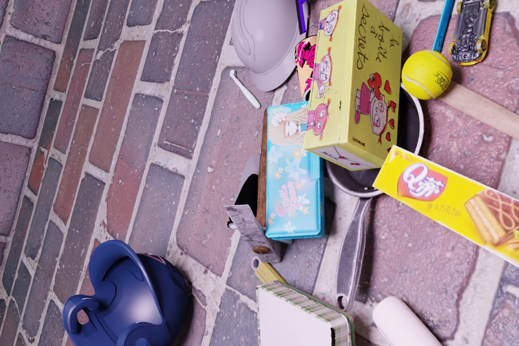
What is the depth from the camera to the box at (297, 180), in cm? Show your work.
Opposite edges: (295, 102), (295, 239)
Physical size across the line of sight ≈ 23.6 cm
Apparent size = 239 − 102 = 137 px
Focal length ≈ 440 px
Distance from the camera = focal length × physical size ÷ apparent size = 440 × 23.6 ÷ 137 = 75.8 cm
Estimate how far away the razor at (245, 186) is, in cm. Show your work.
Opposite edges: (257, 153), (235, 229)
Physical size across the line of sight ≈ 15.6 cm
Apparent size = √((257 − 235)² + (229 − 153)²) = 79 px
Distance from the camera = focal length × physical size ÷ apparent size = 440 × 15.6 ÷ 79 = 86.9 cm
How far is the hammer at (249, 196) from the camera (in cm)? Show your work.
Opposite edges: (264, 113), (281, 260)
Physical size across the line of sight ≈ 26.1 cm
Apparent size = √((281 − 264)² + (260 − 113)²) = 148 px
Distance from the camera = focal length × physical size ÷ apparent size = 440 × 26.1 ÷ 148 = 77.6 cm
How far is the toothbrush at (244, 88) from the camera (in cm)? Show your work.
Opposite edges: (230, 70), (259, 108)
Physical size across the line of sight ≈ 10.7 cm
Apparent size = √((259 − 230)² + (108 − 70)²) = 48 px
Distance from the camera = focal length × physical size ÷ apparent size = 440 × 10.7 ÷ 48 = 98.1 cm
